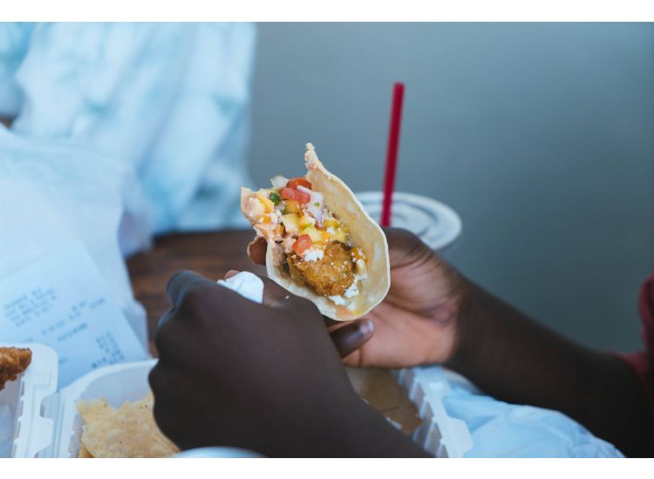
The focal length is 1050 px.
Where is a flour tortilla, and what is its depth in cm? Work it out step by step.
Pixel: (358, 239)
Opposite edges: (309, 143), (355, 319)
Span in the image = sqrt((355 - 309)^2 + (319 - 143)^2) = 182 px
Physical span: about 11.9 cm
Distance from the camera = focal length * physical span / span in the image = 1050 * 11.9 / 182 = 68.7 cm
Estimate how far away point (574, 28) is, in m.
1.291
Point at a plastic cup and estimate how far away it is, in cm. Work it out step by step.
Pixel: (418, 217)
Opposite edges: (356, 193), (460, 233)
Span in the image = sqrt((460 - 356)^2 + (233 - 193)^2) = 111 px
Physical span: about 10.4 cm
Distance from the camera = focal length * physical span / span in the image = 1050 * 10.4 / 111 = 98.4 cm
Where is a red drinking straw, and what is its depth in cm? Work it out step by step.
Pixel: (391, 152)
Opposite edges: (384, 226), (398, 83)
Span in the image = sqrt((398 - 384)^2 + (226 - 83)^2) = 144 px
Physical span: about 12.0 cm
Distance from the camera = focal length * physical span / span in the image = 1050 * 12.0 / 144 = 87.5 cm
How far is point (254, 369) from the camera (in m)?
0.547
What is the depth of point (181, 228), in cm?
108.9
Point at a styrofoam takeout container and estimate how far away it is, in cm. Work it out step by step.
Pixel: (434, 410)
Opposite edges: (418, 367), (453, 456)
Span in the image = sqrt((453 - 418)^2 + (456 - 367)^2) = 96 px
Physical span: about 6.7 cm
Distance from the camera = focal length * physical span / span in the image = 1050 * 6.7 / 96 = 73.3 cm
